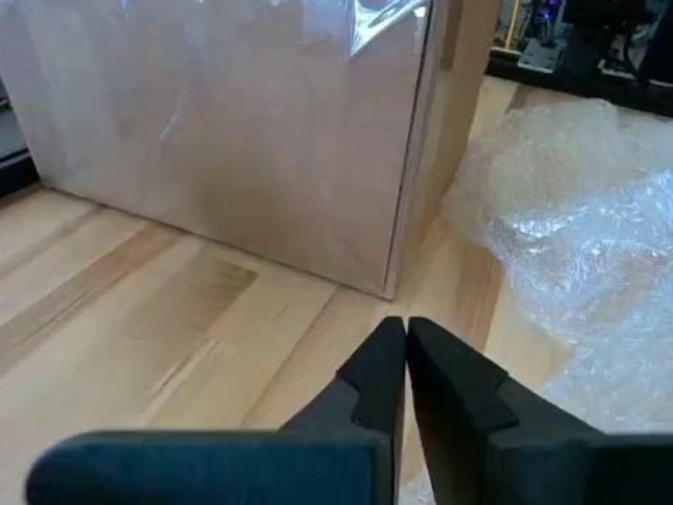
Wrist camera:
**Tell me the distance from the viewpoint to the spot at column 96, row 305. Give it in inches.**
8.1 in

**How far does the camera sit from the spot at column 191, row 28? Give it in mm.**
191 mm

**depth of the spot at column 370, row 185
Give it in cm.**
19.7 cm

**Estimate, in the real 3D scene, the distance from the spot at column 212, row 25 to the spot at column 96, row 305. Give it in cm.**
12.9 cm

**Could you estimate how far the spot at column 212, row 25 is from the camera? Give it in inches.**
7.3 in

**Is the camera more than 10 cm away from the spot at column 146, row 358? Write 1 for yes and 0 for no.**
1

